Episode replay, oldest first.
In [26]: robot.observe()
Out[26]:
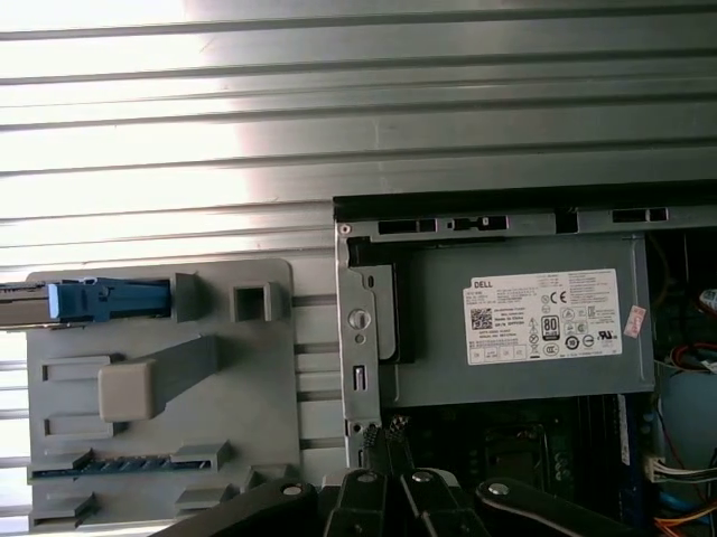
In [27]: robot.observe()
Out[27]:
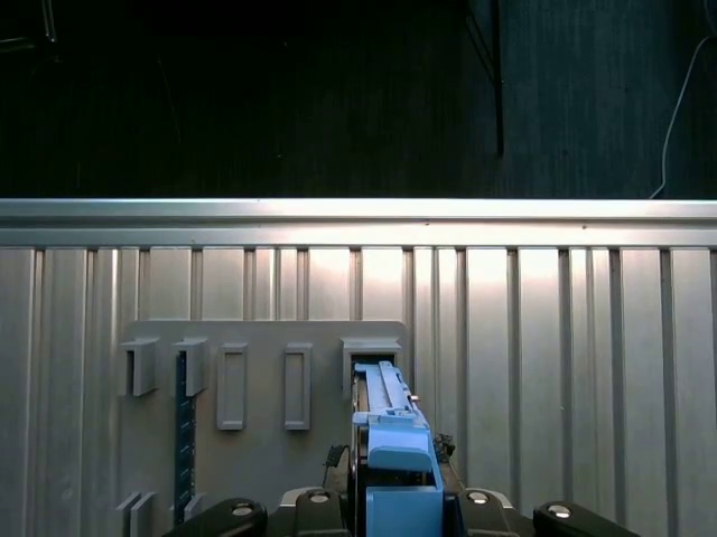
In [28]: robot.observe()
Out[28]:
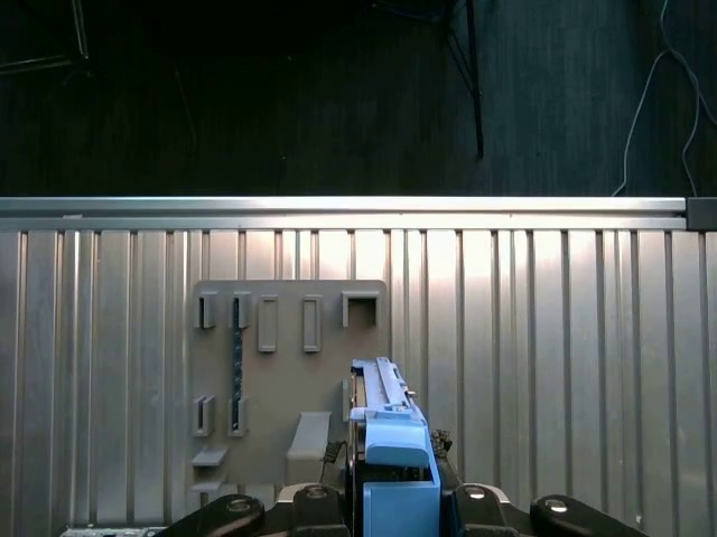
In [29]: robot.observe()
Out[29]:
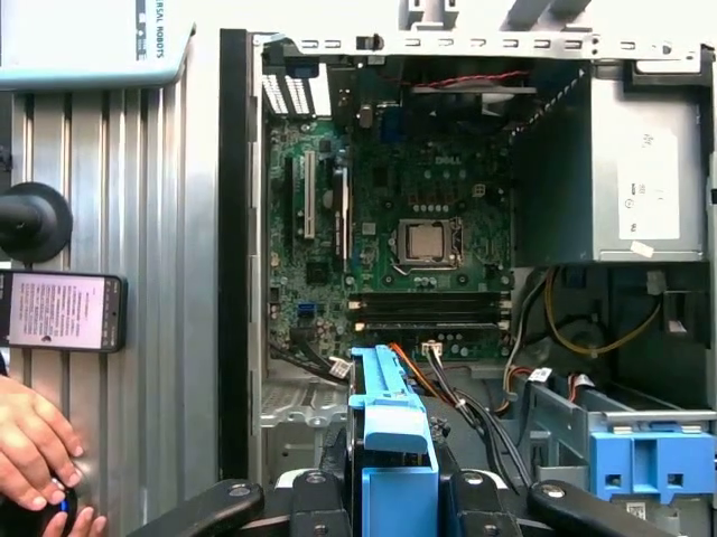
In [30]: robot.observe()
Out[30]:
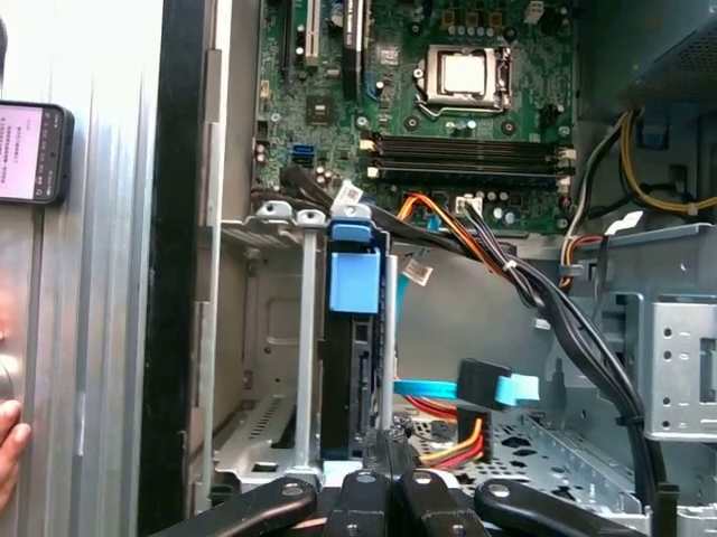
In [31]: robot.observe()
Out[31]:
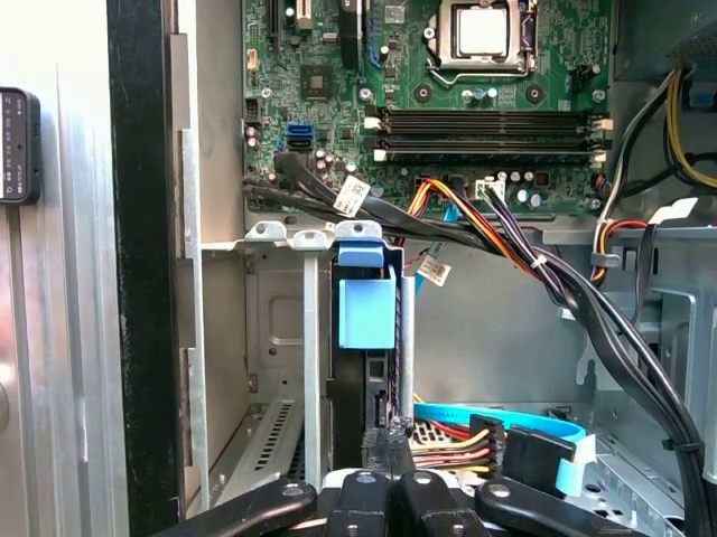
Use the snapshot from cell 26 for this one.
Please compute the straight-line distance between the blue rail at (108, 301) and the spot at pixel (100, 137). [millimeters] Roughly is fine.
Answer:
198
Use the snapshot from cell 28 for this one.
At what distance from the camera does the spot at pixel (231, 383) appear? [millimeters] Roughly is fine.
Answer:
468
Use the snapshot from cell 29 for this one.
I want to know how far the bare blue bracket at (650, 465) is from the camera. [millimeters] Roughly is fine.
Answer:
300
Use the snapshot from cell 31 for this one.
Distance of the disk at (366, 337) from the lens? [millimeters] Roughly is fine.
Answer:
168
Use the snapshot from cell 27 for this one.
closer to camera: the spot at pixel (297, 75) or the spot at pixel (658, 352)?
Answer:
spot at pixel (658, 352)
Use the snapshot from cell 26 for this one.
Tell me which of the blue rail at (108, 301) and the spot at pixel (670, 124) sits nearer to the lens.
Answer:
blue rail at (108, 301)
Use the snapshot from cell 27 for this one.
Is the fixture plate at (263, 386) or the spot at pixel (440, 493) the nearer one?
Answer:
spot at pixel (440, 493)
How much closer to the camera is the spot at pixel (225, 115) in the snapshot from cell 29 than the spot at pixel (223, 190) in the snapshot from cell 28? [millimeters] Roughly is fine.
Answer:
986
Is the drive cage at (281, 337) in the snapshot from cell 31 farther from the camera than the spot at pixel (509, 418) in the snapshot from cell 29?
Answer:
no
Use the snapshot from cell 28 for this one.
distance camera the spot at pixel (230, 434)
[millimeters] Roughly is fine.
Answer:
442
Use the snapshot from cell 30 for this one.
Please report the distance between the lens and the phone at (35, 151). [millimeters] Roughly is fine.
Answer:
341
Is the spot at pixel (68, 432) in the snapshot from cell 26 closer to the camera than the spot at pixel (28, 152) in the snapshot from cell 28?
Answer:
yes
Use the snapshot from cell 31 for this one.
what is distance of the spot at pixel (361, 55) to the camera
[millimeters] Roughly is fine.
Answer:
257
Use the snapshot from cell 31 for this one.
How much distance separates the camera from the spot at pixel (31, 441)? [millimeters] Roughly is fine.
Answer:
336
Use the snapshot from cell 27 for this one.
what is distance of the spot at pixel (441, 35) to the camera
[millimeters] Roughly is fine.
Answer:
1106
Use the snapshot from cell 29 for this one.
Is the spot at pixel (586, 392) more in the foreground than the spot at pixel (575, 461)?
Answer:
no
